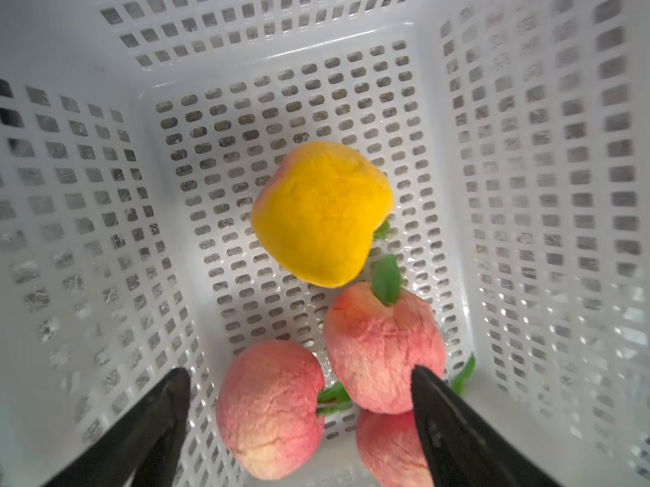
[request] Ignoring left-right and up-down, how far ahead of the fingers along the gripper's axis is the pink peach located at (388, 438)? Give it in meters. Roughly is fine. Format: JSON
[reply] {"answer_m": 0.03}
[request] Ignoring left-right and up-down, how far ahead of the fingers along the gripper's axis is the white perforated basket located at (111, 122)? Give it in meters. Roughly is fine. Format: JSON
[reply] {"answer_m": 0.09}
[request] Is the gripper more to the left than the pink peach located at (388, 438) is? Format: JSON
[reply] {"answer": true}
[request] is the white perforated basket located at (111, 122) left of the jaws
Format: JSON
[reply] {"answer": true}
